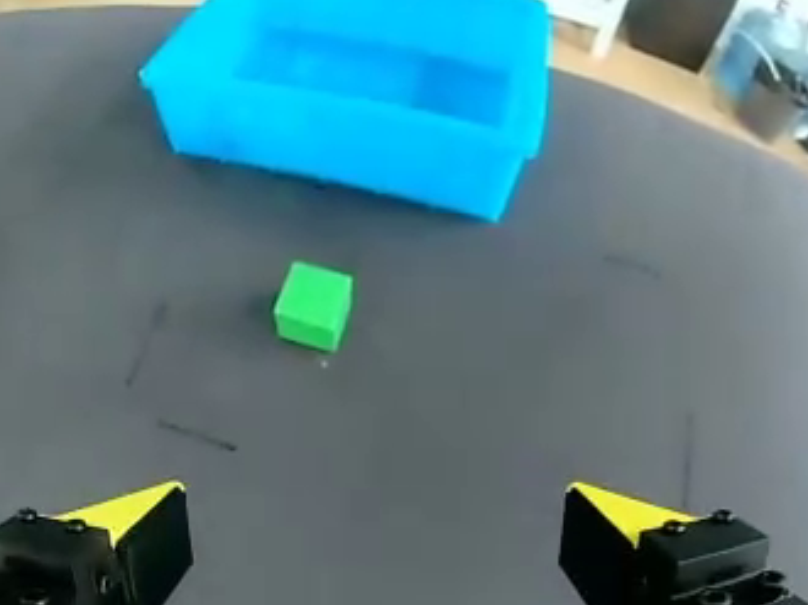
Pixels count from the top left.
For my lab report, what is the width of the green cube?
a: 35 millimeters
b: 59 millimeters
a: 35 millimeters
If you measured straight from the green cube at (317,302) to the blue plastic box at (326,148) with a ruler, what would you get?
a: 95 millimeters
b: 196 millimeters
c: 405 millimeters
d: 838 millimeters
a: 95 millimeters
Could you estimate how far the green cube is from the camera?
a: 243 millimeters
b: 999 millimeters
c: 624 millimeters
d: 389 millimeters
a: 243 millimeters
